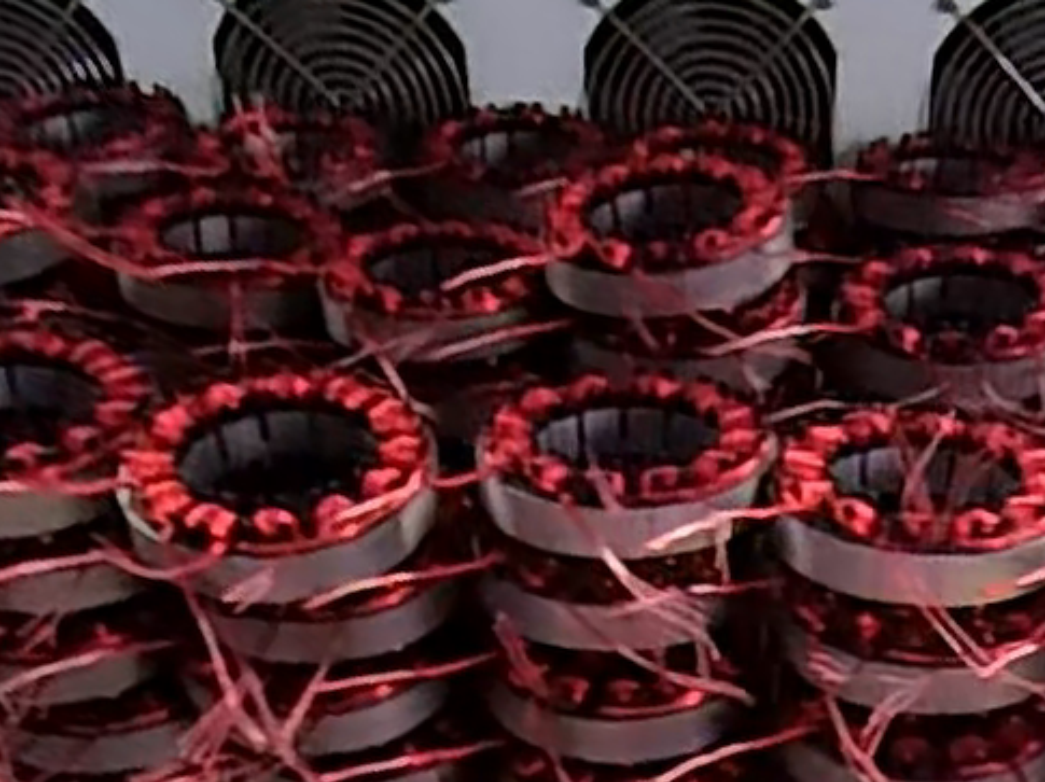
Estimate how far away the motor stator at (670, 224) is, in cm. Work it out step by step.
Endpoints: (544, 238), (792, 230)
Real size ≈ 8.8 cm
Size in pixels = √((792 − 544)² + (238 − 230)²) = 248 px
Focal length ≈ 1480 px
Depth = focal length × real size ÷ size in pixels = 1480 × 8.8 ÷ 248 = 52.5 cm
